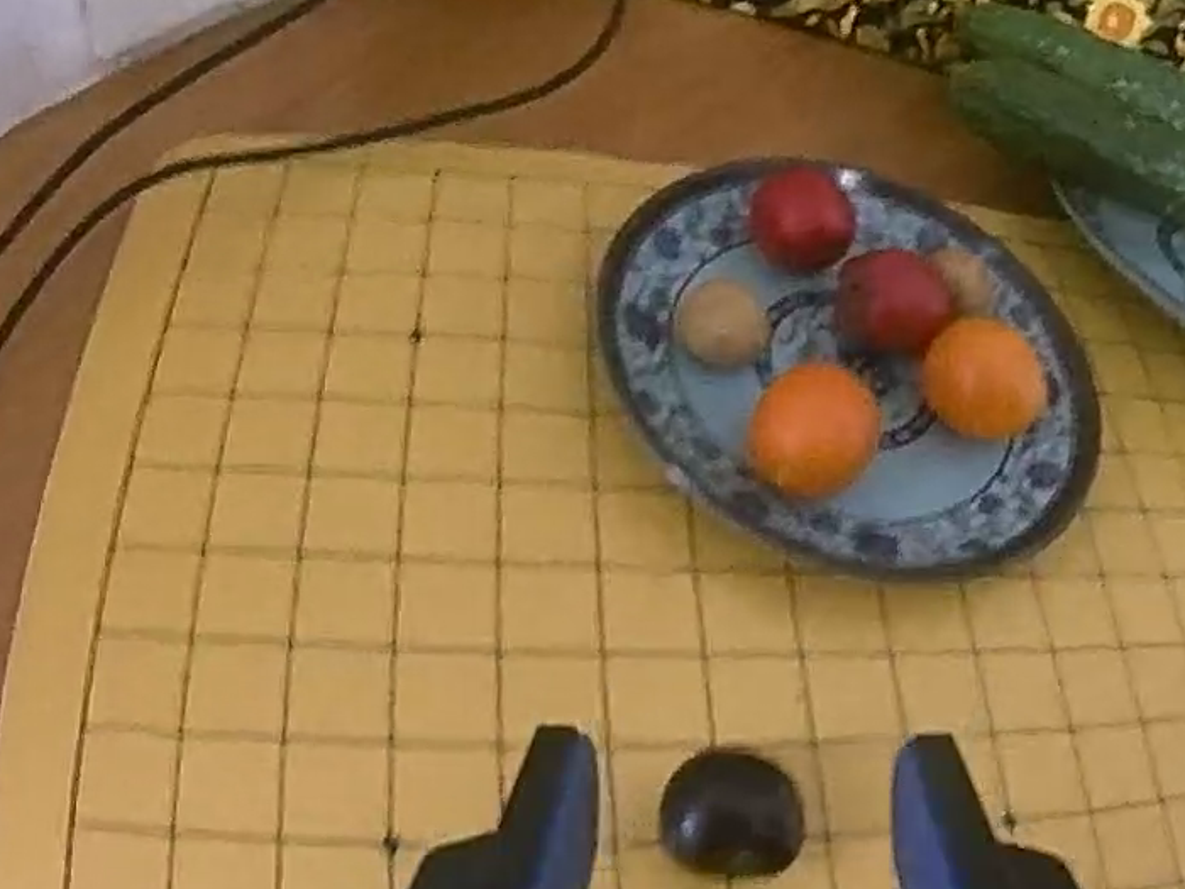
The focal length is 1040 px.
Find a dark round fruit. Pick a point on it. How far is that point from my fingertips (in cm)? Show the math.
Where the fingertips would meet: at (731, 760), depth ≈ 13.1 cm
Dark round fruit: at (727, 813), depth ≈ 19.4 cm
Ahead = object depth - fingertip depth = 19.4 - 13.1 = 6.3 cm
Right of the fingertips ≈ -0.1 cm
Down from the fingertips ≈ 2.8 cm
Distance = √(ahead² + right² + down²) = √(6.3² + (-0.1)² + 2.8²) = 6.9 cm
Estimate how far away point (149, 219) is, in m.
0.26
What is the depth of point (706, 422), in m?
0.27
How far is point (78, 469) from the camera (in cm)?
21.9
